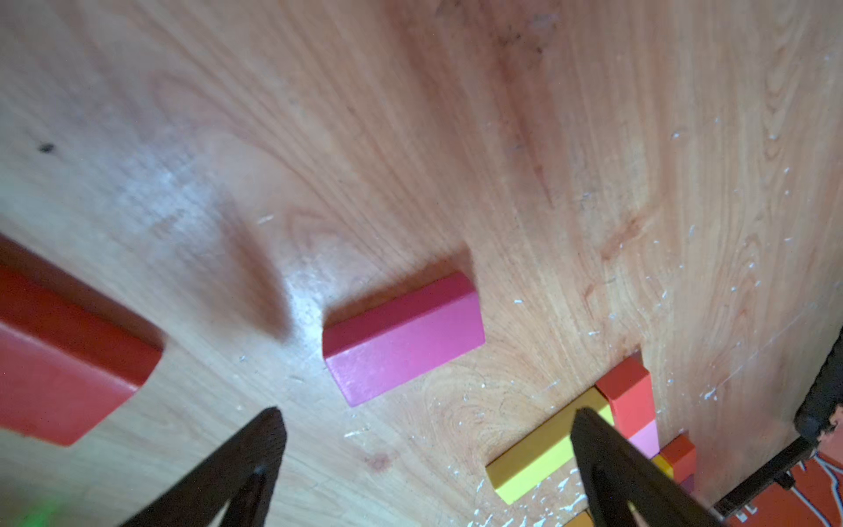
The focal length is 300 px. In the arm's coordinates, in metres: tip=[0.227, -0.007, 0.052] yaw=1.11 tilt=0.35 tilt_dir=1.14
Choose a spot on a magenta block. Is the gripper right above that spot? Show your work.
Magenta block: at (382, 348)
Spot straight below the gripper: (405, 366)
Gap right in the image ~ -0.008 m
Gap up in the image ~ 0.012 m
Image right, in the arm's axes = (cos(yaw), sin(yaw)) = (cos(1.11), sin(1.11)) = (0.445, 0.896)
Image up, in the arm's axes = (-sin(yaw), cos(yaw)) = (-0.896, 0.445)
Move = gap right * image right + gap up * image up = -0.008 * (0.445, 0.896) + 0.012 * (-0.896, 0.445) = (-0.014, -0.002) m
Goal = tip + move = (0.227, -0.007) + (-0.014, -0.002) = (0.213, -0.009) m
Distance to move = sqrt((-0.014)**2 + (-0.002)**2) = 0.014 m
Lined up (within 0.02 m)? 0.014 < 0.02, so yes
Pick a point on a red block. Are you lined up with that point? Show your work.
Red block: at (625, 385)
Spot straight below the gripper: (405, 366)
Gap right in the image ~ 0.144 m
Gap up in the image ~ -0.066 m
Image right, in the arm's axes = (cos(yaw), sin(yaw)) = (cos(1.11), sin(1.11)) = (0.445, 0.896)
Image up, in the arm's axes = (-sin(yaw), cos(yaw)) = (-0.896, 0.445)
Move = gap right * image right + gap up * image up = 0.144 * (0.445, 0.896) + (-0.066) * (-0.896, 0.445) = (0.123, 0.100) m
Goal = tip + move = (0.227, -0.007) + (0.123, 0.100) = (0.350, 0.093) m
Distance to move = sqrt(0.123**2 + 0.100**2) = 0.159 m
Lined up (within 0.02 m)? 0.159 >= 0.02, so no
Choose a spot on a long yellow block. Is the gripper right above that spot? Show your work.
Long yellow block: at (534, 458)
Spot straight below the gripper: (405, 366)
Gap right in the image ~ 0.082 m
Gap up in the image ~ -0.104 m
Image right, in the arm's axes = (cos(yaw), sin(yaw)) = (cos(1.11), sin(1.11)) = (0.445, 0.896)
Image up, in the arm's axes = (-sin(yaw), cos(yaw)) = (-0.896, 0.445)
Move = gap right * image right + gap up * image up = 0.082 * (0.445, 0.896) + (-0.104) * (-0.896, 0.445) = (0.130, 0.027) m
Goal = tip + move = (0.227, -0.007) + (0.130, 0.027) = (0.357, 0.020) m
Distance to move = sqrt(0.130**2 + 0.027**2) = 0.133 m
Lined up (within 0.02 m)? 0.133 >= 0.02, so no
